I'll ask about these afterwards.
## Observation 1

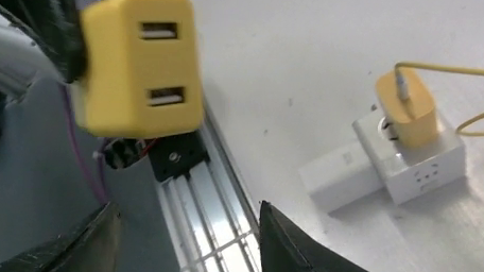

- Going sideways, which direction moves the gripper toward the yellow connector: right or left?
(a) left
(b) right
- a
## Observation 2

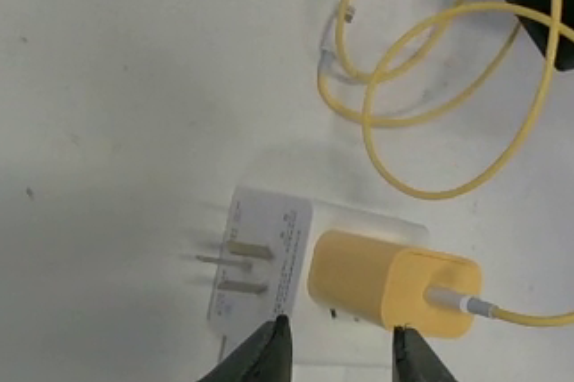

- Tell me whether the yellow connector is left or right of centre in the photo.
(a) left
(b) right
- b
